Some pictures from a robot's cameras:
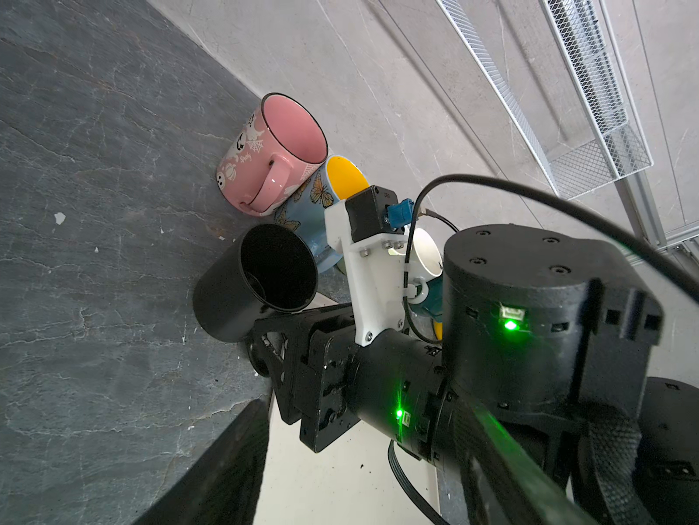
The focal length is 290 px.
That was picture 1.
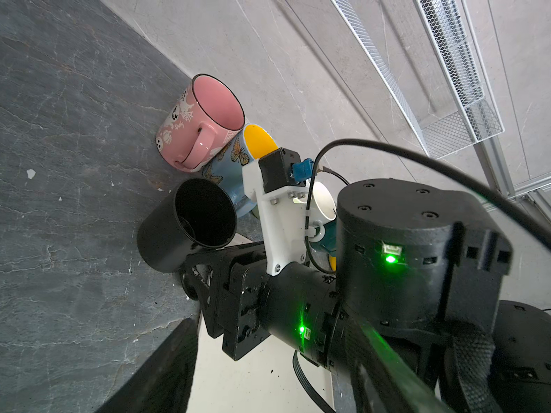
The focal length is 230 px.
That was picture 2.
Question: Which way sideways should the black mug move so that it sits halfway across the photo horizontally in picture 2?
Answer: right

